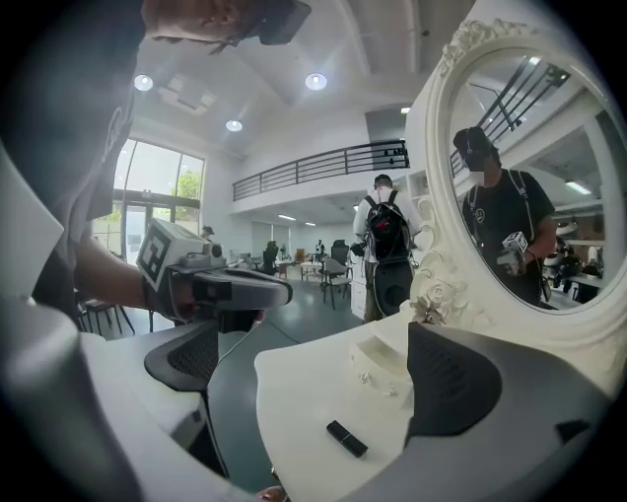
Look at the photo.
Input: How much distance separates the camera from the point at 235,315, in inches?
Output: 6.5 inches
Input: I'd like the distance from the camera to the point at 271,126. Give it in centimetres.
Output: 368.5 centimetres
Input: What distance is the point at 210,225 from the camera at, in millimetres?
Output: 4191 millimetres
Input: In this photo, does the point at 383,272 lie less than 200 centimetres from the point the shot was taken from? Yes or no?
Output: Yes
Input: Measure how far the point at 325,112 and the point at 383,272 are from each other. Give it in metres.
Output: 4.688 metres
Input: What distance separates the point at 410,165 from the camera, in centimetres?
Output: 285.8 centimetres
